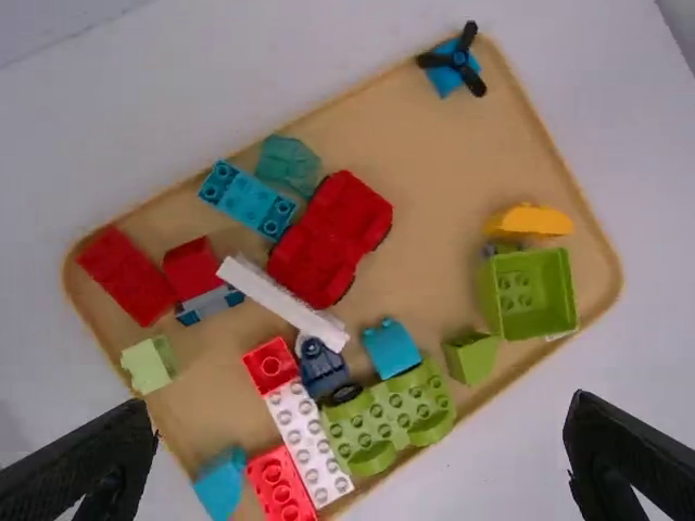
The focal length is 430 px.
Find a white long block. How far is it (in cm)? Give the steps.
Position in the image: (280, 301)
Opposite edges: (221, 263), (345, 343)
Size in the image = sqrt((345 - 221)^2 + (343 - 263)^2) = 148 px
True size ≈ 9.9 cm
Depth = focal length * true size / size in the image = 430 * 9.9 / 148 = 28.8 cm
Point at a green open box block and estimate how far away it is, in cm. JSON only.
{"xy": [530, 293], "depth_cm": 33.3}
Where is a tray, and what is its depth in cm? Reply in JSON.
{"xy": [436, 162], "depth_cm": 35.3}
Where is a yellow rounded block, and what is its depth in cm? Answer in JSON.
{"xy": [530, 221], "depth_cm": 33.3}
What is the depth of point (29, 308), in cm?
29.4
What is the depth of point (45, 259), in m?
0.298
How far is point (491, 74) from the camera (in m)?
0.364
